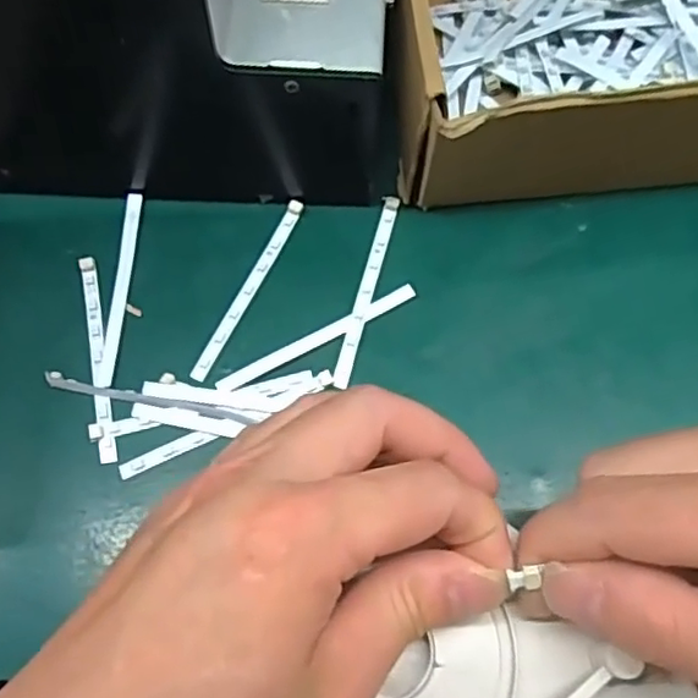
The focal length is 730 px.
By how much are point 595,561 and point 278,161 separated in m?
0.216

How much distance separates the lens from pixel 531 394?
287mm

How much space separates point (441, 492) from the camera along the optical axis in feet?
0.621

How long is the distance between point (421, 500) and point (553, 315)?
14.0 centimetres

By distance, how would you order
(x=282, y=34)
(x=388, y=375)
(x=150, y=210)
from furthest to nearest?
(x=150, y=210)
(x=388, y=375)
(x=282, y=34)

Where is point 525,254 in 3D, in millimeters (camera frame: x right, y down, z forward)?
(73, -39, 309)

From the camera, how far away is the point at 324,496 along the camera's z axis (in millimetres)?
176

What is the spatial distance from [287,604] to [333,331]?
0.148 meters

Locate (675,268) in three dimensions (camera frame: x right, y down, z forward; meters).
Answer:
(0.135, -0.034, 0.309)

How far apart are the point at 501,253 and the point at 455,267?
21mm

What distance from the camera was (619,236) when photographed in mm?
313

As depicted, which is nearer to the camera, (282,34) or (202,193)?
(282,34)

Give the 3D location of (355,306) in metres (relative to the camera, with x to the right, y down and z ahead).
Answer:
(0.002, -0.018, 0.300)

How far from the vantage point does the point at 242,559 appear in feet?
0.538

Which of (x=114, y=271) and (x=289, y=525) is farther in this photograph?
(x=114, y=271)

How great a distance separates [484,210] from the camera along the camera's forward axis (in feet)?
1.050

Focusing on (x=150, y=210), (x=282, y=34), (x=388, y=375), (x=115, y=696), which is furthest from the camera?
(x=150, y=210)

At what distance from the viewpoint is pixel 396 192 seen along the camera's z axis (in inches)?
12.55

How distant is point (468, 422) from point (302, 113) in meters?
0.160

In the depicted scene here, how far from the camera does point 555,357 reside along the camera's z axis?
29.3 cm

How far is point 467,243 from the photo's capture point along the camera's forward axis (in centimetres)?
31.1

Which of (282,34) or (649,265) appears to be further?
(649,265)

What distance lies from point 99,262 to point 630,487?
22.5cm
